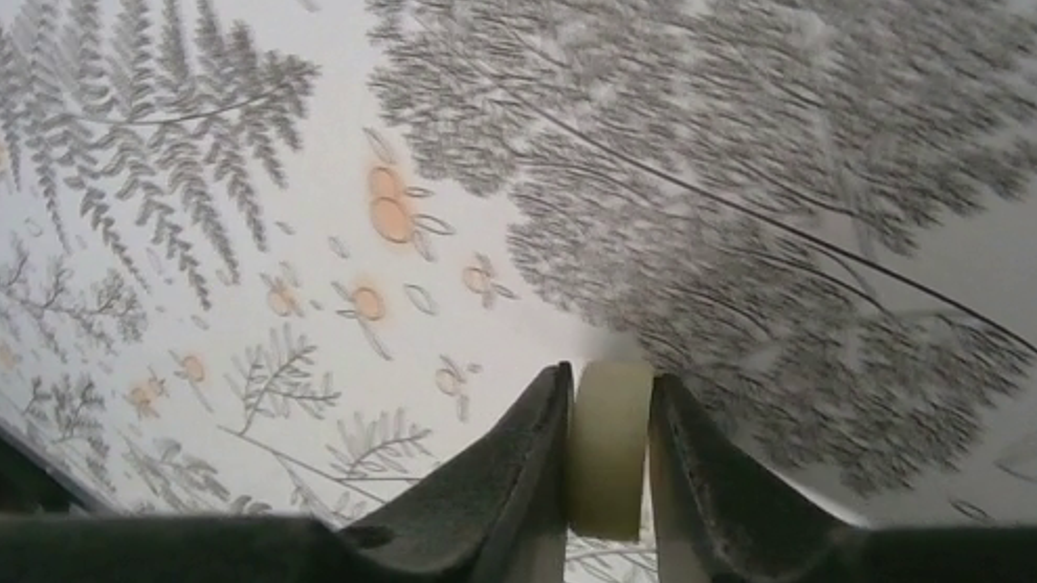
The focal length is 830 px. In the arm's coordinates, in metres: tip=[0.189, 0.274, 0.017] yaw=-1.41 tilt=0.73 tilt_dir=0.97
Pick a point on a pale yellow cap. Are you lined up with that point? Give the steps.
Pale yellow cap: at (612, 449)
Spot straight below the gripper: (628, 374)
Error right in the picture ≈ 0.010 m
Error up in the picture ≈ -0.002 m
Picture right, in the arm's axes = (cos(yaw), sin(yaw)) = (cos(-1.41), sin(-1.41)) = (0.160, -0.987)
Picture up, in the arm's axes = (-sin(yaw), cos(yaw)) = (0.987, 0.160)
Move = error right · picture right + error up · picture up = 0.010 · (0.160, -0.987) + (-0.002) · (0.987, 0.160) = (0.000, -0.010) m
New position = tip + move = (0.189, 0.274) + (0.000, -0.010) = (0.189, 0.264) m
Length of the move = √(0.000² + (-0.010)²) = 0.010 m
Lined up (within 0.02 m)? 0.010 < 0.02, so yes
